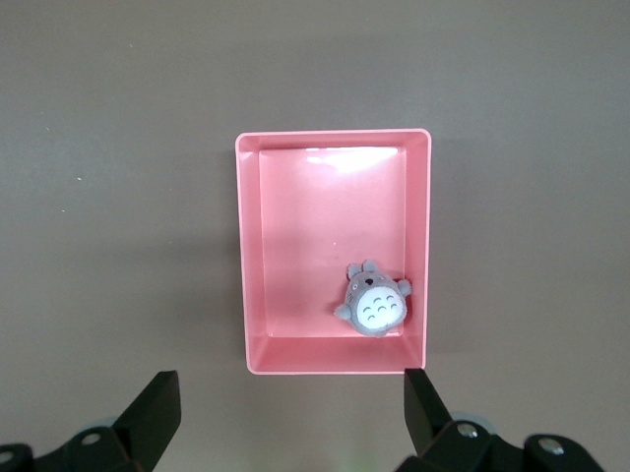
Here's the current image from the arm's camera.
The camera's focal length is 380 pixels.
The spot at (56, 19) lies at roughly 54.6 cm from the camera.
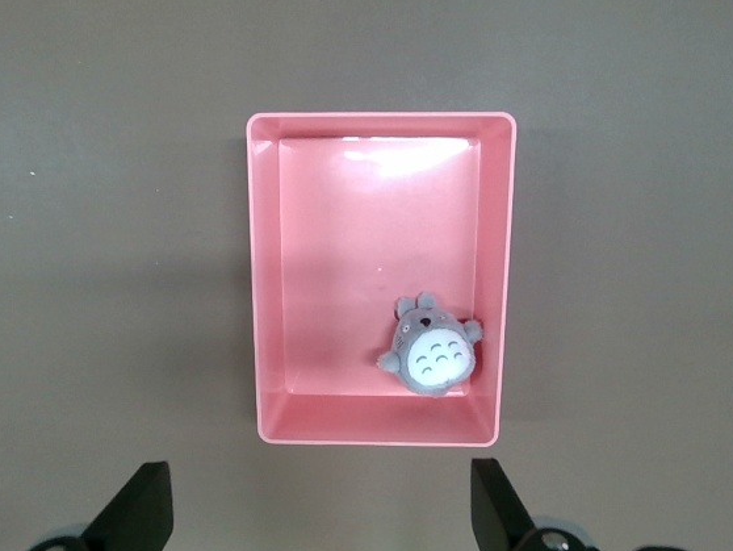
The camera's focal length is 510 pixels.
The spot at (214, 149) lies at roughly 55.2 cm from the camera.
